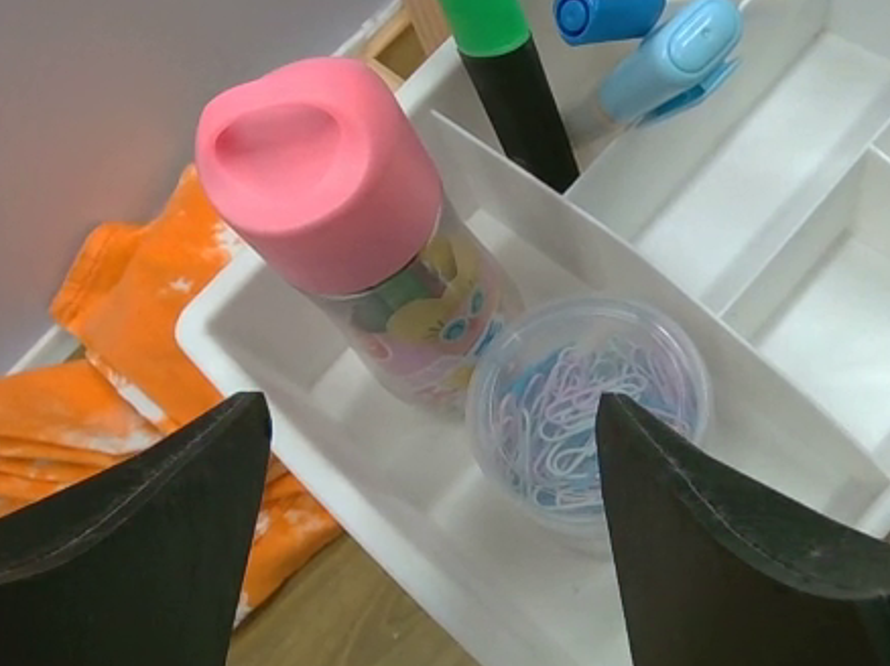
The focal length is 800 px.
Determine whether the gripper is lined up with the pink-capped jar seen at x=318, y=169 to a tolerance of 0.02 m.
no

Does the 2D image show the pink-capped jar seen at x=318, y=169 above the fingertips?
yes

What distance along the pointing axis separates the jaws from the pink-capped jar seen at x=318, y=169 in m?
approximately 0.033 m

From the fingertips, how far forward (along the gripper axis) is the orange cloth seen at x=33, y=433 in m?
approximately 0.157 m

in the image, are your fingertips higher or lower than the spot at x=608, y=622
higher

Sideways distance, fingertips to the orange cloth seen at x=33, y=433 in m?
left: 0.242 m

